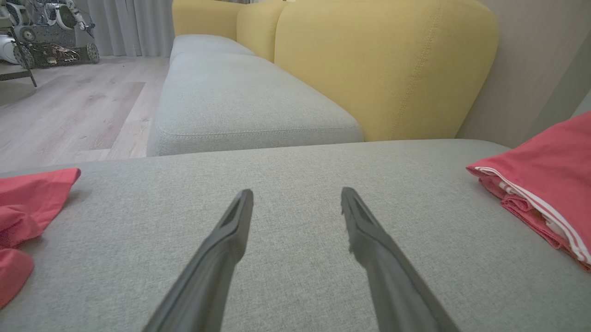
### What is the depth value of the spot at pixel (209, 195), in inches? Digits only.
10.1

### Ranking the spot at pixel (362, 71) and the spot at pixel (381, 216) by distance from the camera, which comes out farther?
spot at pixel (362, 71)

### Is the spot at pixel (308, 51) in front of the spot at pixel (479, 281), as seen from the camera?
nope

